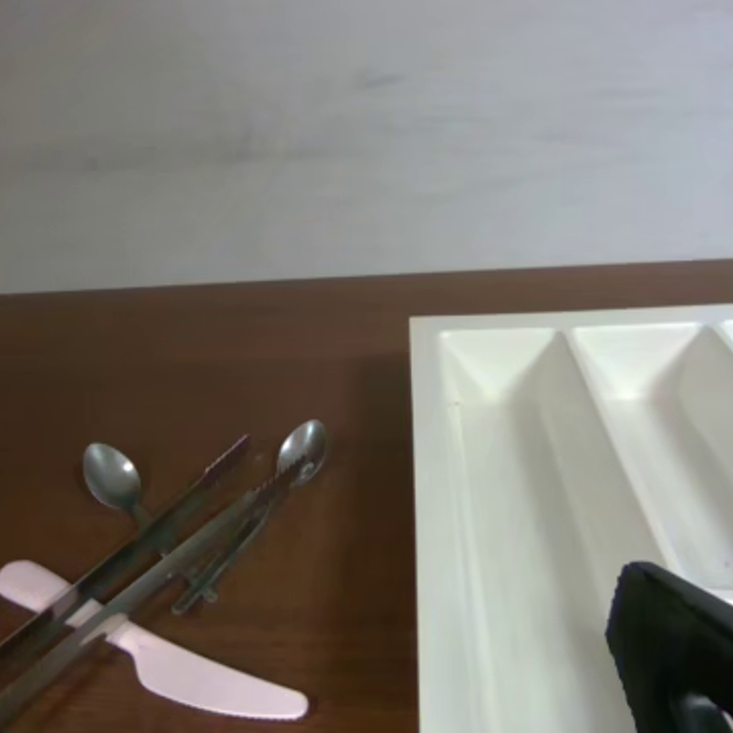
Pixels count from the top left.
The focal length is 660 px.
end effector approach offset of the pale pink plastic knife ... 118 mm
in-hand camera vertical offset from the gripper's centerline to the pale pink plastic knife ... 162 mm down
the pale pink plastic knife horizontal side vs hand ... Left
